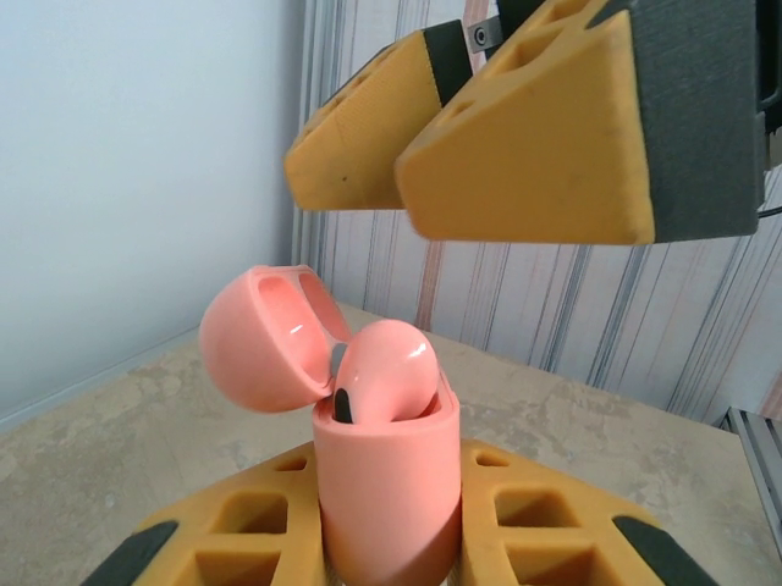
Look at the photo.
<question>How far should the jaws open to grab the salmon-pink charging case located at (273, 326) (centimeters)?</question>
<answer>2.1</answer>
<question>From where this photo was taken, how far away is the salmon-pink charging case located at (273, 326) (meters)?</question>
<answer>0.065</answer>
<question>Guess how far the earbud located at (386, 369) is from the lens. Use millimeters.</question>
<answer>67</answer>
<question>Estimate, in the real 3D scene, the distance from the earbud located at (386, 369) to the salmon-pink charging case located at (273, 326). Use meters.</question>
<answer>0.017</answer>
